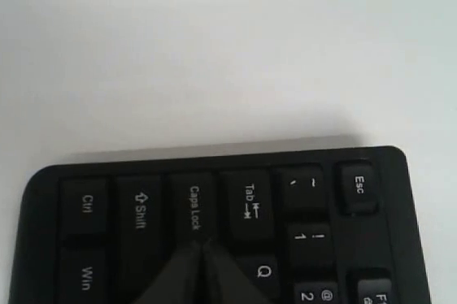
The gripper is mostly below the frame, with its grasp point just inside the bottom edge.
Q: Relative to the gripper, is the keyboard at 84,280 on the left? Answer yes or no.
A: yes
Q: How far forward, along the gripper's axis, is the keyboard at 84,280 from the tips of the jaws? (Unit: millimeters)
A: 12
